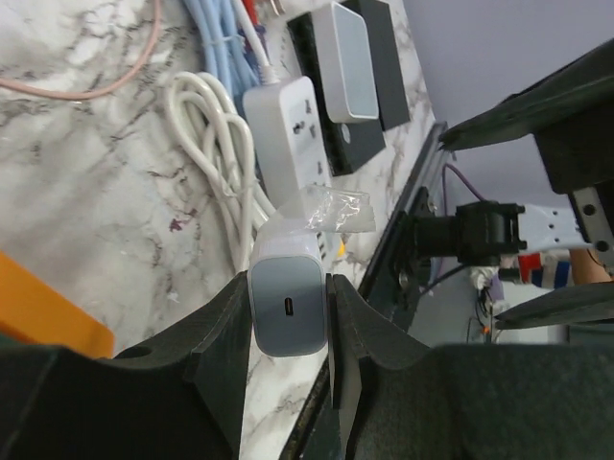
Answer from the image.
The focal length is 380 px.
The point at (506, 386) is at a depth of 3.3 centimetres.
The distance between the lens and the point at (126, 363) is 6.3 centimetres.
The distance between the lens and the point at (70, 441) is 4.1 centimetres.
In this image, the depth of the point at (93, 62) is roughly 20.8 centimetres.
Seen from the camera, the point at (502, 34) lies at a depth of 61.7 centimetres.
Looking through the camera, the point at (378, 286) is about 47.6 centimetres away.
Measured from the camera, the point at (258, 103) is 25.8 centimetres away.
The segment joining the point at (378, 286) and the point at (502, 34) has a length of 48.1 centimetres.
